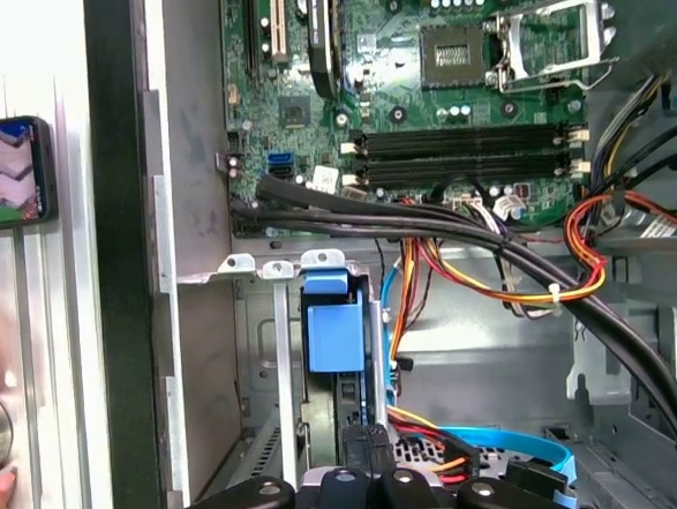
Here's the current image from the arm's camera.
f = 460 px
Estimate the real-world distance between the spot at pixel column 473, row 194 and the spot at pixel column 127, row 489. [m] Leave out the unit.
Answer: 0.249
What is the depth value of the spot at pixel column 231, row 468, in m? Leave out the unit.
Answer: 0.266
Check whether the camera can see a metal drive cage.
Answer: yes
